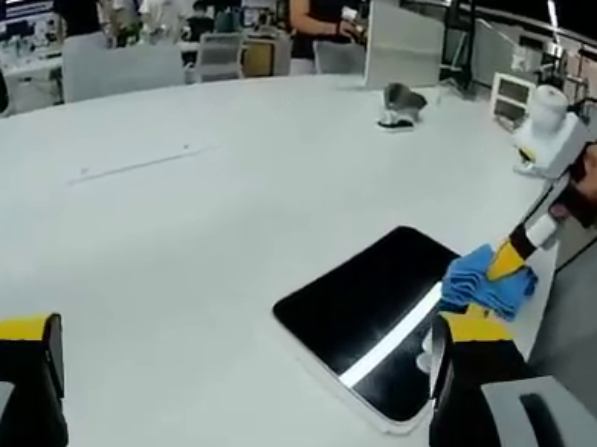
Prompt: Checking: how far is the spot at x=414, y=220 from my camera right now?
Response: It's roughly 44.1 cm from the lens.

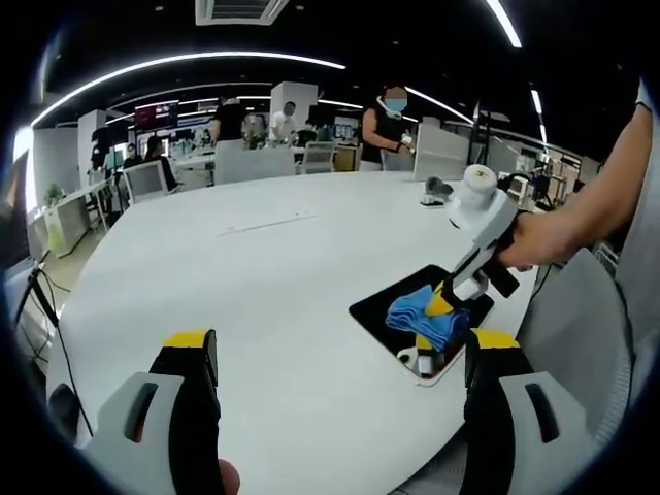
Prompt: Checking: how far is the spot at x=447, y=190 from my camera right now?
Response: It's roughly 89.7 cm from the lens.

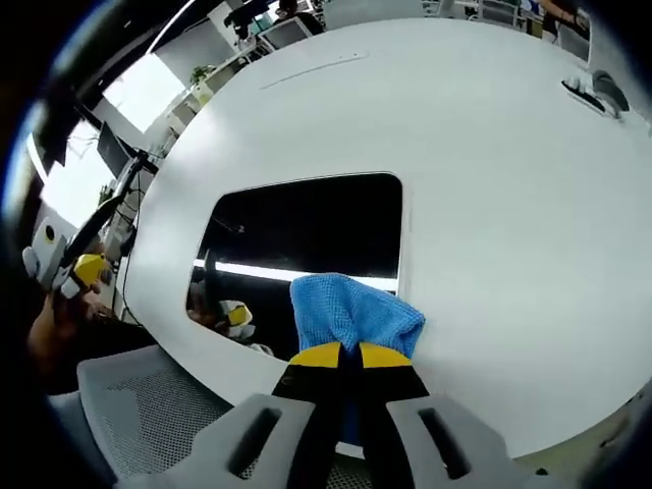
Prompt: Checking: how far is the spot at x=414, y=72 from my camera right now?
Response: It's roughly 23.7 cm from the lens.

